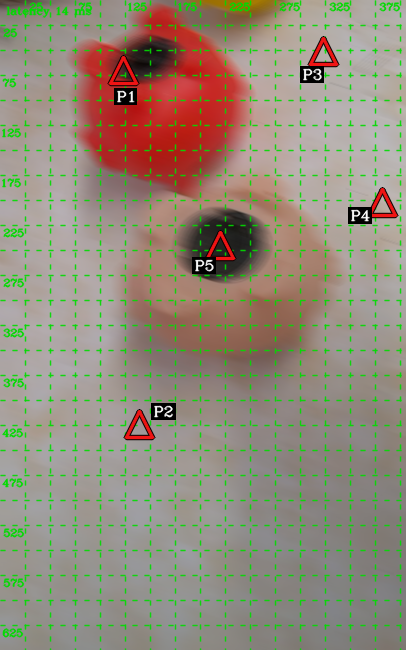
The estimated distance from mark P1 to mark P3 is 157 millimetres.
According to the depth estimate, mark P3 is 365 millimetres from the camera.
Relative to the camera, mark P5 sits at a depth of 267 millimetres.
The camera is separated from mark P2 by 385 millimetres.
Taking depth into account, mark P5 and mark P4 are 129 millimetres apart.
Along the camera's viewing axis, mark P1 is 327 millimetres out.
